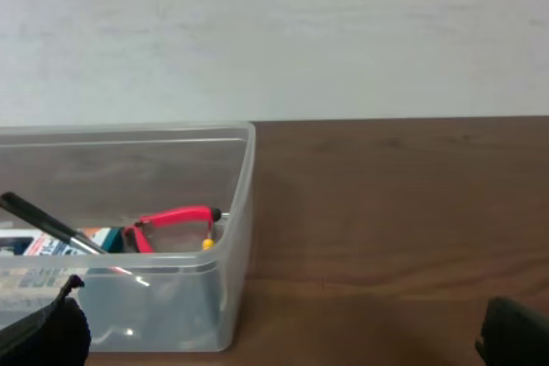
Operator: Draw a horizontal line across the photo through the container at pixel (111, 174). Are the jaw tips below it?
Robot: Yes.
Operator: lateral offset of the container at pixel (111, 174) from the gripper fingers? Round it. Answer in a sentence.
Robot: Lining my fingers up with the container takes a sideways move of 17 centimeters to the left.
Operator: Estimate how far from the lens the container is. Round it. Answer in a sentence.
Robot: Relative to the camera, the container sits at a depth of 41 centimeters.
